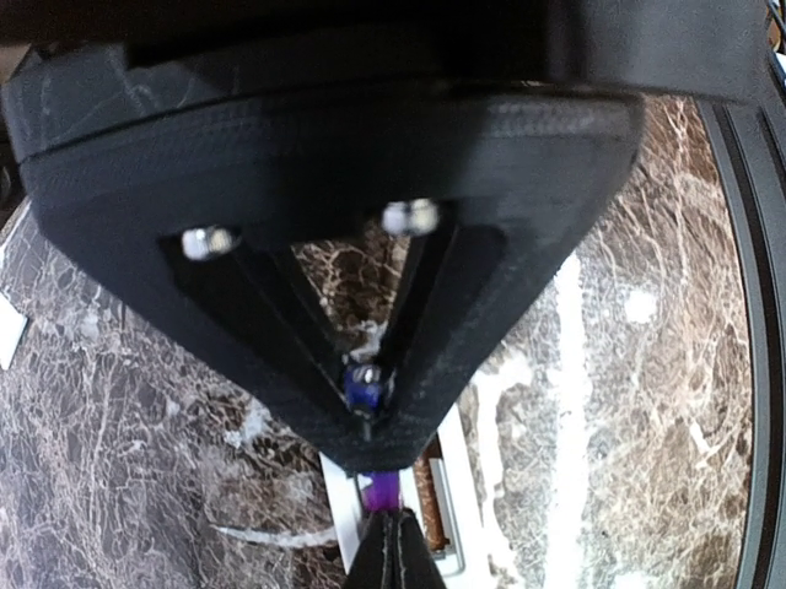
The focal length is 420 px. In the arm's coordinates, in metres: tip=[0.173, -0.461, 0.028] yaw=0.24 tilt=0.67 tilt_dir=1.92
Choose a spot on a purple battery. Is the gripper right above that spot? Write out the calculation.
Purple battery: at (383, 493)
Spot straight below the gripper: (398, 500)
Gap right in the image ≈ -0.002 m
Gap up in the image ≈ 0.008 m
Image right, in the arm's axes = (cos(yaw), sin(yaw)) = (cos(0.24), sin(0.24)) = (0.971, 0.238)
Image up, in the arm's axes = (-sin(yaw), cos(yaw)) = (-0.238, 0.971)
Move = gap right × image right + gap up × image up = -0.002 × (0.971, 0.238) + 0.008 × (-0.238, 0.971) = (-0.004, 0.007) m
Target = tip + move = (0.173, -0.461) + (-0.004, 0.007) = (0.169, -0.454) m
Distance to move = √((-0.004)² + 0.007²) = 0.008 m
Lined up (within 0.02 m)? 0.008 < 0.02, so yes
